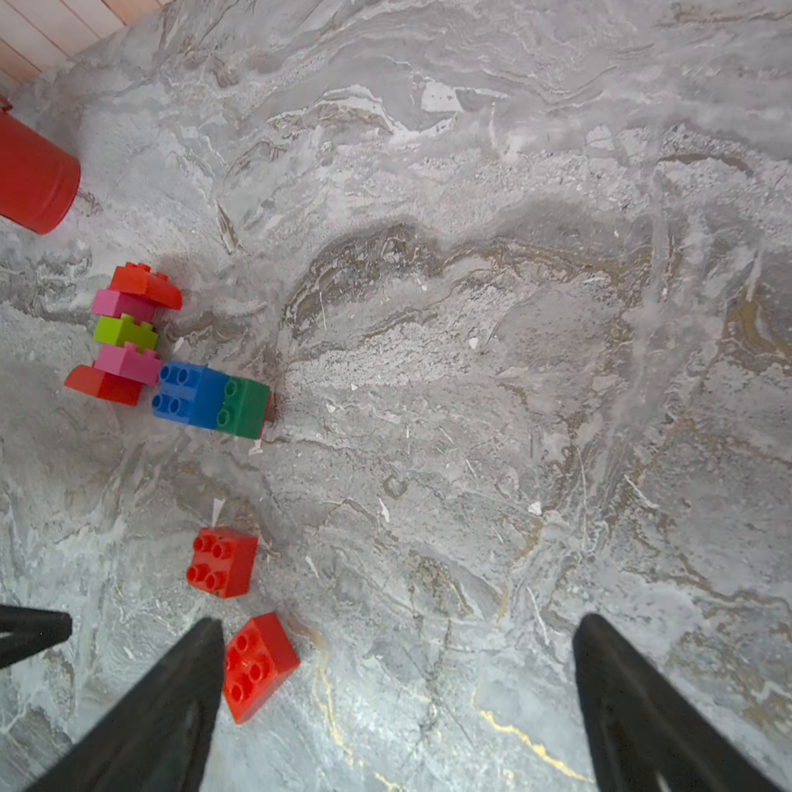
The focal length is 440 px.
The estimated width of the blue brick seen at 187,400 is 39 mm.
